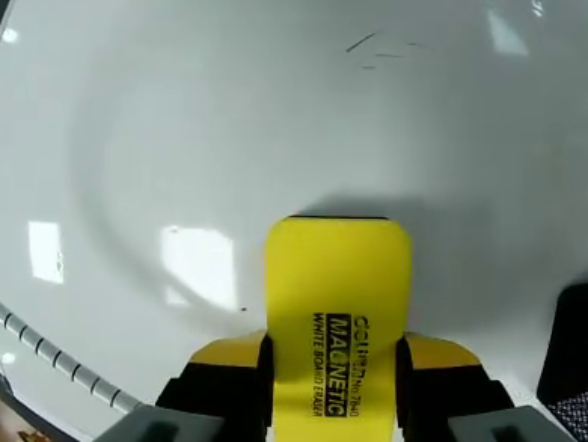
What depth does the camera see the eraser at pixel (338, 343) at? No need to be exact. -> 10 cm
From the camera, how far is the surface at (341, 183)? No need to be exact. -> 13 cm
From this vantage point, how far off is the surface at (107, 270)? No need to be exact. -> 15 cm
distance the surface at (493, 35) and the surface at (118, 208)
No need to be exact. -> 21 cm
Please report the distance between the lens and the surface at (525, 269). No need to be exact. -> 12 cm
